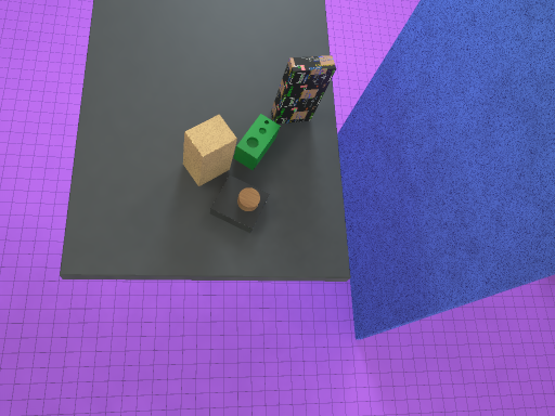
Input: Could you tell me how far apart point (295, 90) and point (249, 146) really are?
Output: 13.1 cm
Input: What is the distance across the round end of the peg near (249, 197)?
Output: 3.8 cm
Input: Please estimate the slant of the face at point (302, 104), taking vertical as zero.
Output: 0 degrees
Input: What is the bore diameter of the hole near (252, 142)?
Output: 2.2 cm
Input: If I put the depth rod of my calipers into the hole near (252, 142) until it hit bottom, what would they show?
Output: 0.9 cm
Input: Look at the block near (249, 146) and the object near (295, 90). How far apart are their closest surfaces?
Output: 2.5 cm
